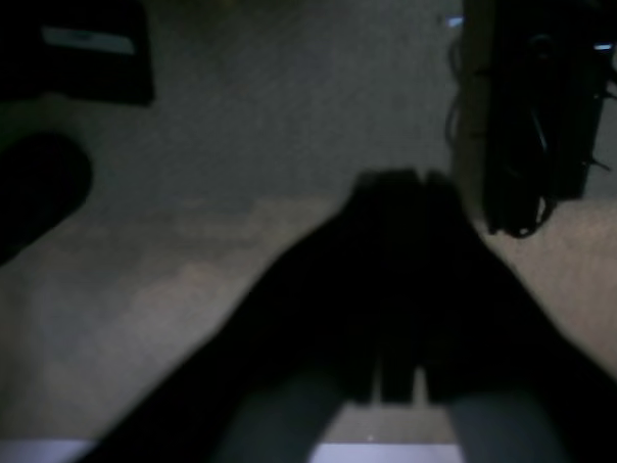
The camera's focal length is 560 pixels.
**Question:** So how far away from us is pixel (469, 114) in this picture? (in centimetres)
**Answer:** I'd say 64.5 cm.

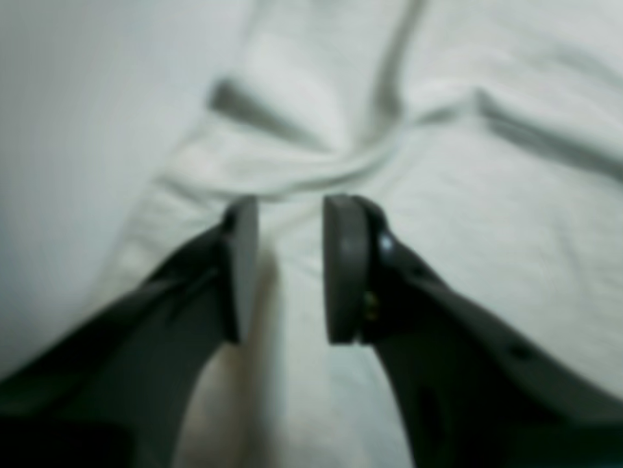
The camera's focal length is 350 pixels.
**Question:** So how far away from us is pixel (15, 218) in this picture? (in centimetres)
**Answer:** I'd say 16.8 cm.

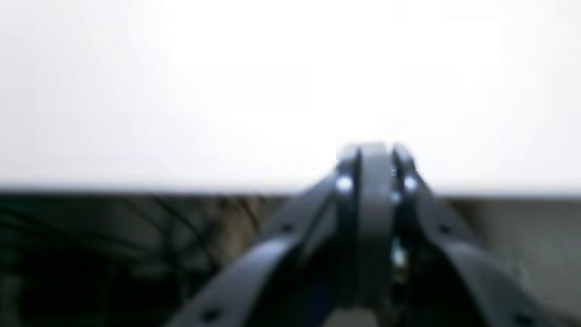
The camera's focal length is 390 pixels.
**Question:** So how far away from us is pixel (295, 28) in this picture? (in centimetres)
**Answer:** I'd say 16.7 cm.

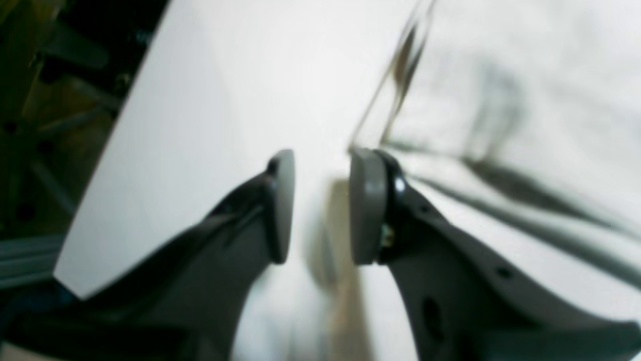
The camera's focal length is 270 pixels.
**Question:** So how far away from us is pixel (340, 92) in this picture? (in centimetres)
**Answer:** I'd say 13.3 cm.

